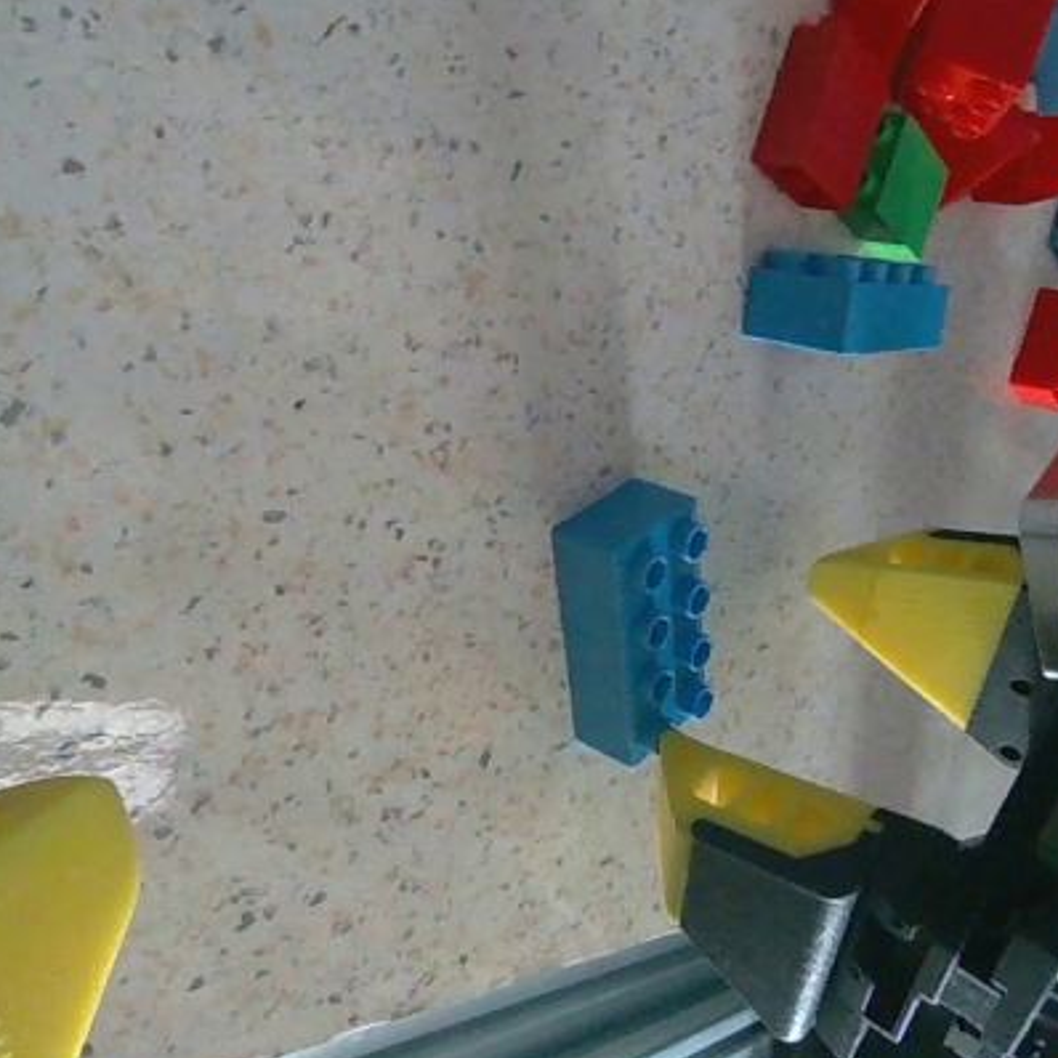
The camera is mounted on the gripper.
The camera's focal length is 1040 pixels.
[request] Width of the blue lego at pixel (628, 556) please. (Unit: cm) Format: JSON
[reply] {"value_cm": 3.4}
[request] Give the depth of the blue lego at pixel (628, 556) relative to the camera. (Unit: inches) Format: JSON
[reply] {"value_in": 9.2}
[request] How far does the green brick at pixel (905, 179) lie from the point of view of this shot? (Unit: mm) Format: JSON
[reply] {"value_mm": 306}
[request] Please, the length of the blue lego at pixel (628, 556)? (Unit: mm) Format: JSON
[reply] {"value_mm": 66}
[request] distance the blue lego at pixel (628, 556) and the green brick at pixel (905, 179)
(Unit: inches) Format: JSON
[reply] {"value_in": 6.0}
